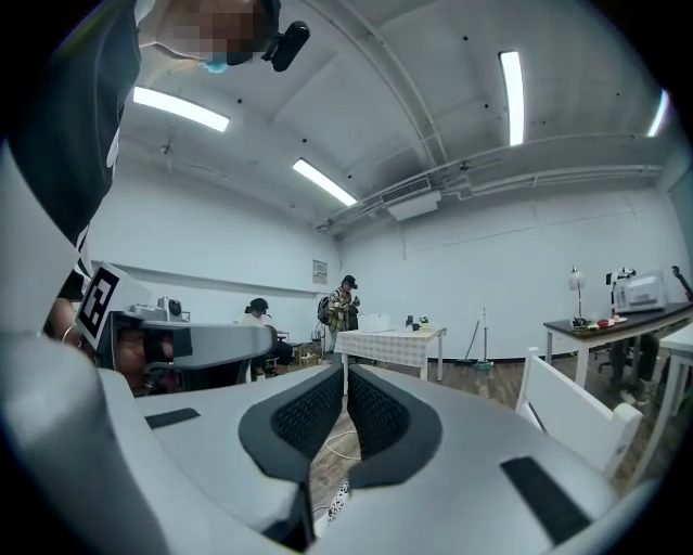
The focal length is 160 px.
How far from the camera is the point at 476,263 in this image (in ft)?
7.94

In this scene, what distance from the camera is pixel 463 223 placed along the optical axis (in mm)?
2635

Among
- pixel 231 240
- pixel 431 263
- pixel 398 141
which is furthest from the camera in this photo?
pixel 431 263

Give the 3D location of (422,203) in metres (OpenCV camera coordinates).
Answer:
(1.392, -1.372, 2.703)

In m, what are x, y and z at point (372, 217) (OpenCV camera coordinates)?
(0.623, -1.447, 3.766)

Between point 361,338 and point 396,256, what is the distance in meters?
2.32

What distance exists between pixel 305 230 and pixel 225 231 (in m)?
1.75

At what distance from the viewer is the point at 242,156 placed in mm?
1998

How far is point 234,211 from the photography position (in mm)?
2473

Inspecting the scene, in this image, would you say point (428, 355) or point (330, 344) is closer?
point (428, 355)

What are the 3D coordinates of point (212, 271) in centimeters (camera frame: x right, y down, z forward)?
(-209.4, -10.4, 212.3)

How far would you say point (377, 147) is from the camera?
223.8 cm

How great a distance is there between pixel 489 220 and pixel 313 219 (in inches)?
142.66

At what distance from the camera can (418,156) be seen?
2333 millimetres

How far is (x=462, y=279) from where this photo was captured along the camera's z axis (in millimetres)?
2552

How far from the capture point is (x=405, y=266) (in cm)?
330.4

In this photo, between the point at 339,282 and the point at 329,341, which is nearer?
the point at 329,341

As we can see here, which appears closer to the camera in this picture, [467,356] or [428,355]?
[467,356]

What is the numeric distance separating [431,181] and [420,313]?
2.50 m

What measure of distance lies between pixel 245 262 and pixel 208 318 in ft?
3.59

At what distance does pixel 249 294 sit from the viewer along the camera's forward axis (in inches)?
102.77

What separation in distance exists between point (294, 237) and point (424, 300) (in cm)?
298.0

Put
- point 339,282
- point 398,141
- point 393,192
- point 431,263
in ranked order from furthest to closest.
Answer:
point 339,282
point 431,263
point 393,192
point 398,141
